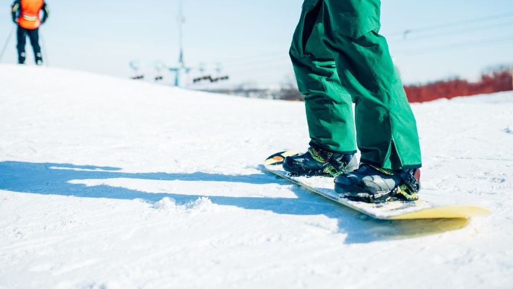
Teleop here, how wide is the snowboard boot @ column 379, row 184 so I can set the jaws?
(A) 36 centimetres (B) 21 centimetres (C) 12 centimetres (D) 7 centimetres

(C) 12 centimetres

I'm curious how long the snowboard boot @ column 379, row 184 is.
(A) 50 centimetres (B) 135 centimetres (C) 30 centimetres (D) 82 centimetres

(C) 30 centimetres

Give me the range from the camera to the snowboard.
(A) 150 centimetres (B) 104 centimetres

(A) 150 centimetres

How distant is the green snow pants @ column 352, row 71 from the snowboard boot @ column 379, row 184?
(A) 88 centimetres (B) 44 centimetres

(B) 44 centimetres

